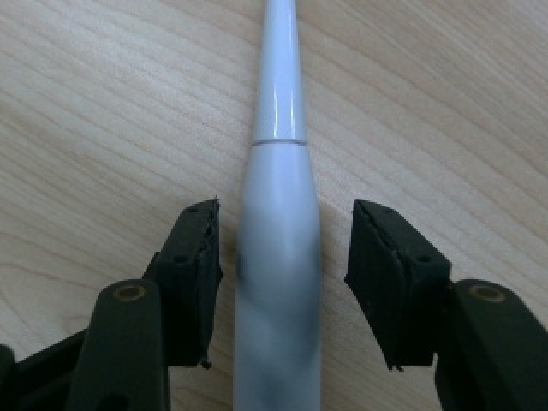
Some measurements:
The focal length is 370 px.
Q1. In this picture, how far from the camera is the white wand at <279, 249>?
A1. Its depth is about 0.09 m.

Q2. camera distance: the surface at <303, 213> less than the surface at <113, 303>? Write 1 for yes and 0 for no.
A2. 0

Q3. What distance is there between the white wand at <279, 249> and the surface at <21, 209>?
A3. Straight line: 0.08 m.

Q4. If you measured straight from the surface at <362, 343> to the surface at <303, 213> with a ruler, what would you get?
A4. It's about 0.06 m.

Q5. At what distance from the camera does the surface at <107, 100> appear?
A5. Looks like 0.11 m.

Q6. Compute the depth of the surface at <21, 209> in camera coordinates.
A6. I'd say 0.11 m.

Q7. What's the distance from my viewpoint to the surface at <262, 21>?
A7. Approximately 0.12 m.

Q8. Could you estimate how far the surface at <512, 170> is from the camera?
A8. Its depth is about 0.13 m.

